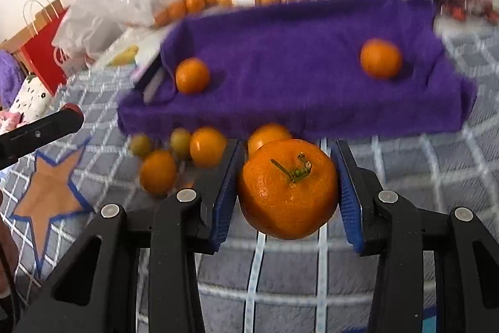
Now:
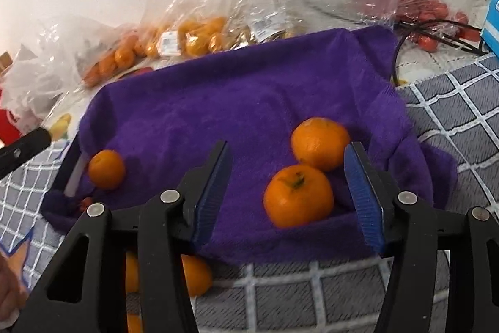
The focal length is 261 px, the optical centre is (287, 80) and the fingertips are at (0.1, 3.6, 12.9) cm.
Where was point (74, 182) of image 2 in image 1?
[151, 90]
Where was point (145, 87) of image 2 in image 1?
[224, 23]
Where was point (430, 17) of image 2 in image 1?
out of view
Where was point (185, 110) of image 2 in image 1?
[264, 39]
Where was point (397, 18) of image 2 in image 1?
out of view
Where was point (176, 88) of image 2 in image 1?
[254, 25]
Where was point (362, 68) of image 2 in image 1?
[410, 15]
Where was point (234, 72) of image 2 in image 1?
[306, 17]
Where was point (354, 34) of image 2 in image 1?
[403, 0]
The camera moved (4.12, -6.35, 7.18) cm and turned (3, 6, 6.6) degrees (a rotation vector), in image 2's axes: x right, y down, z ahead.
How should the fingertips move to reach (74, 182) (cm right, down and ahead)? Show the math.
Same point in image 1: (151, 90)
Lens distortion: too large to triangulate
Depth by eye ≈ 19.7 cm
Right of the camera ≈ -23.4 cm
Down from the camera ≈ 11.2 cm
Offset = (right, down, depth) − fingertips = (-23.4, 11.2, 19.7) − (0.1, 3.6, 12.9) = (-23.5, 7.6, 6.8) cm
Would the fingertips close on that exact spot? no
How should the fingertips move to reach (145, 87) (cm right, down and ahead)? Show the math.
Same point in image 1: (224, 23)
Lens distortion: too large to triangulate
Depth by eye ≈ 29.4 cm
Right of the camera ≈ -17.9 cm
Down from the camera ≈ 0.9 cm
Offset = (right, down, depth) − fingertips = (-17.9, 0.9, 29.4) − (0.1, 3.6, 12.9) = (-18.0, -2.7, 16.5) cm
Would the fingertips close on that exact spot? no
